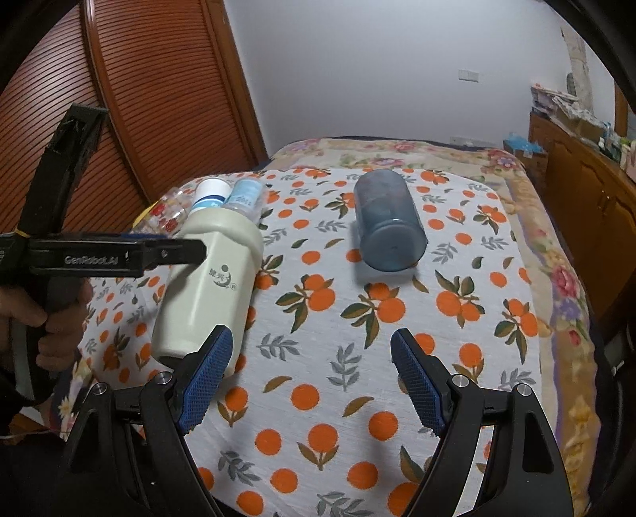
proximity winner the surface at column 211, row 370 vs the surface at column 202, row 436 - the surface at column 211, row 370
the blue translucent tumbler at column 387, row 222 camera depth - 196 mm
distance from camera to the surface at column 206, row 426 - 151 mm
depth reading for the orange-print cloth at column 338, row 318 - 207 mm
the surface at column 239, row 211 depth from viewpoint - 281 mm
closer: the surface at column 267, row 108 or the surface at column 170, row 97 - the surface at column 170, row 97
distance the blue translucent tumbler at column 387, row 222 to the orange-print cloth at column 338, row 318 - 92 mm
